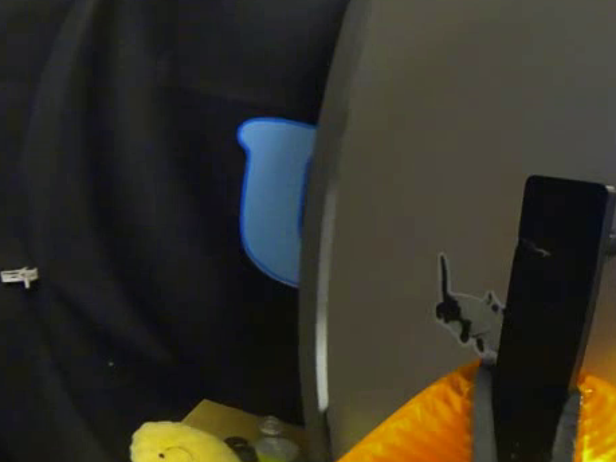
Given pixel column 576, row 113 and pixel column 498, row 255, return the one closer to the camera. pixel column 576, row 113
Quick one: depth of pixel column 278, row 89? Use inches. 24.4
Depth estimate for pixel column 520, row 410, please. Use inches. 4.7
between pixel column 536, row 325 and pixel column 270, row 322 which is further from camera pixel column 270, row 322
